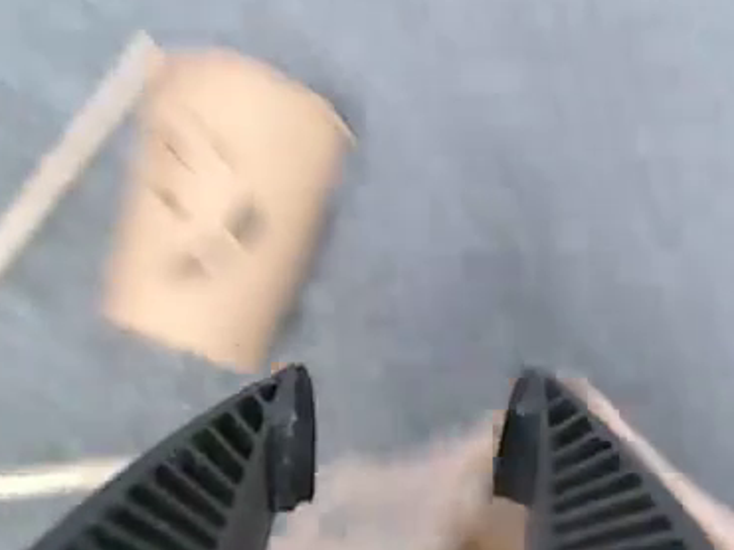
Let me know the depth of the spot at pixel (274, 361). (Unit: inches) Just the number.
13.2
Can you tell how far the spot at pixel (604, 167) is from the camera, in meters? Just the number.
0.399
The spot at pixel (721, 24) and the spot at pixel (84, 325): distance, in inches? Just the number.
13.3
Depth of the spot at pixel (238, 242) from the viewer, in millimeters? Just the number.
282
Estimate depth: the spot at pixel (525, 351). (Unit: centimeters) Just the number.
36.2
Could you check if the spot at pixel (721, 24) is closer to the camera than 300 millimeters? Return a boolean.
false
